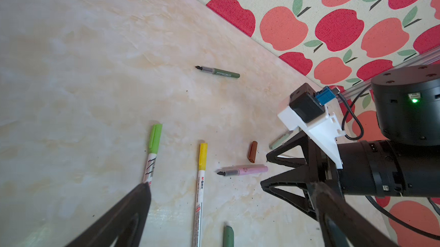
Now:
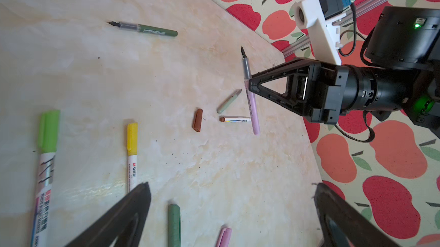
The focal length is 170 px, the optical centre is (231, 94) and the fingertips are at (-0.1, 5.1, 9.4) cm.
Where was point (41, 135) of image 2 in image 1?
[151, 140]
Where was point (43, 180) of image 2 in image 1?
[148, 173]
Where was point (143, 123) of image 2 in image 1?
[210, 145]
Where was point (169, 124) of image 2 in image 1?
[229, 150]
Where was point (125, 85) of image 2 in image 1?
[201, 113]
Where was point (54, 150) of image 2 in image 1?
[156, 153]
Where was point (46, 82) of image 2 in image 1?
[157, 105]
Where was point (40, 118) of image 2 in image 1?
[152, 128]
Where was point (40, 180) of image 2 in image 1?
[146, 173]
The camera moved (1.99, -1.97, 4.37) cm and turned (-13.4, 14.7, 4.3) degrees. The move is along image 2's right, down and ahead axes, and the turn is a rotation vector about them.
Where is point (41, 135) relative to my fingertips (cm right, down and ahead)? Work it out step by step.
In image 1: (151, 140)
Lens distortion: small
Corrected for the turn = (151, 140) rotated by (13.4, -14.7, -4.3) degrees = (97, 111)
Disparity in x = 97 - 41 = 56 px
Pixels from centre = 97 - 231 = -134 px
Depth = (focal length · move right - pixels from centre · move ahead) / disparity = (170 · 1.99 - (-134) · 4.37) / 56 = (338.3 - (-585.58)) / 56 = 923.88 / 56 = 16.5 cm
Right of the camera ≈ -18.5 cm
Down from the camera ≈ 3.8 cm
From the fingertips = (right, down, depth) - fingertips = (-18.5, 3.8, 16.5) - (-0.1, 5.1, 9.4) = (-18.4, -1.3, 7.1) cm
Would closing now pinch that exact spot? no
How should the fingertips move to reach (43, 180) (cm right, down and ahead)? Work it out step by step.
In image 1: (148, 173)
Lens distortion: small
Corrected for the turn = (148, 173) rotated by (13.4, -14.7, -4.3) degrees = (102, 145)
Disparity in x = 102 - 43 = 59 px
Pixels from centre = 102 - 231 = -129 px
Depth = (focal length · move right - pixels from centre · move ahead) / disparity = (170 · 1.99 - (-129) · 4.37) / 59 = (338.3 - (-563.73)) / 59 = 902.03 / 59 = 15.3 cm
Right of the camera ≈ -17.0 cm
Down from the camera ≈ 7.3 cm
From the fingertips = (right, down, depth) - fingertips = (-17.0, 7.3, 15.3) - (-0.1, 5.1, 9.4) = (-16.9, 2.2, 5.9) cm
Would closing now pinch that exact spot? no
